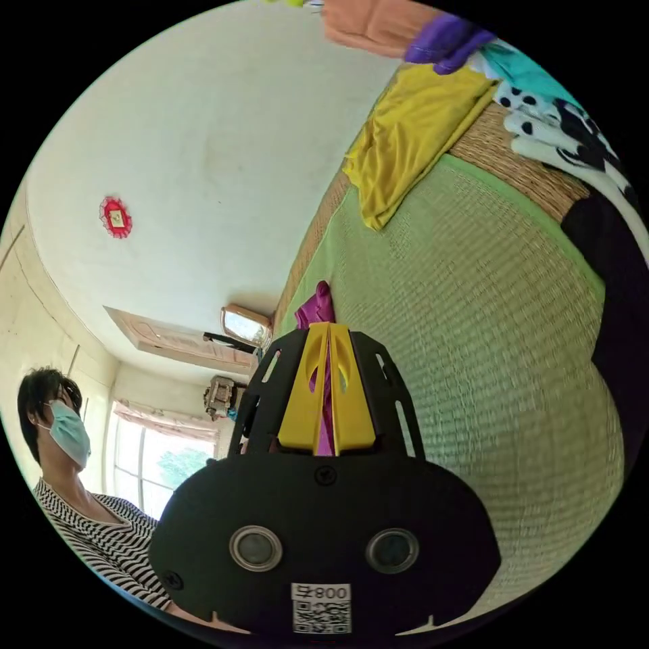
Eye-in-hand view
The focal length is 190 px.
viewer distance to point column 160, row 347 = 1.87m
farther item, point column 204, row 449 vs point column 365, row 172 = Point column 204, row 449
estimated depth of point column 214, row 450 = 2.38m
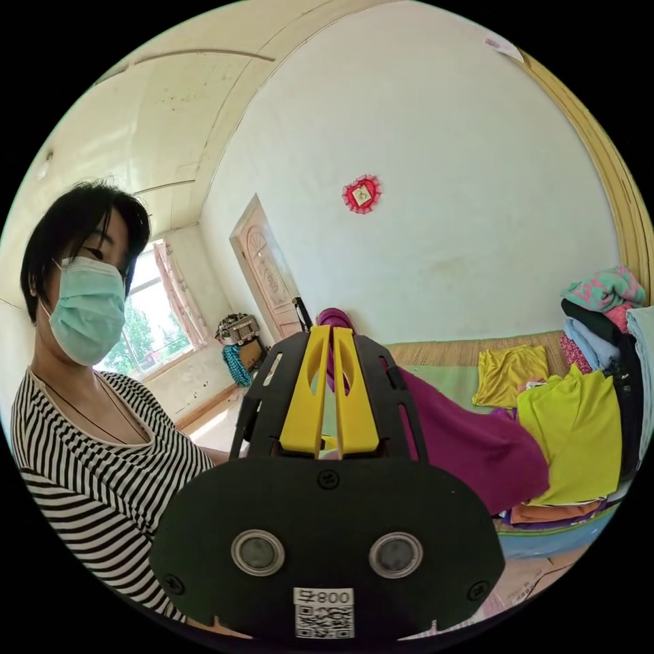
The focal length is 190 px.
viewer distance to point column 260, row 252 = 2.04m
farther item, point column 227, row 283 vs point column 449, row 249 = Point column 227, row 283
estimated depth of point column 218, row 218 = 2.25m
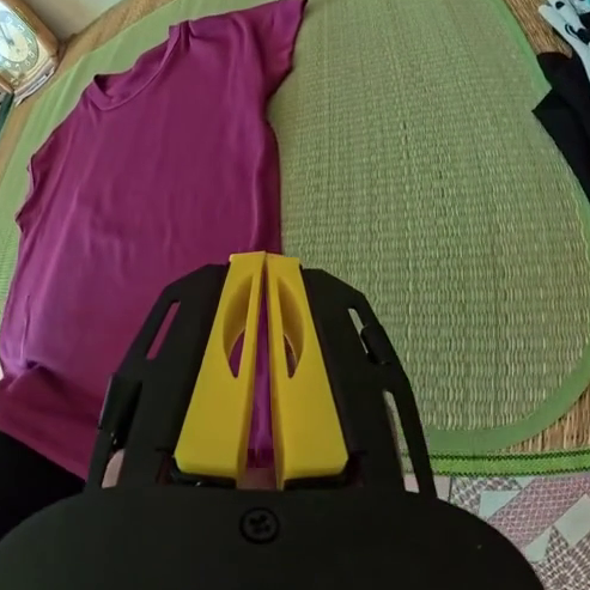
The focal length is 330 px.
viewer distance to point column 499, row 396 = 0.17m
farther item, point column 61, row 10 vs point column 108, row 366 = Point column 61, row 10
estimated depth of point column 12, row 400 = 0.30m
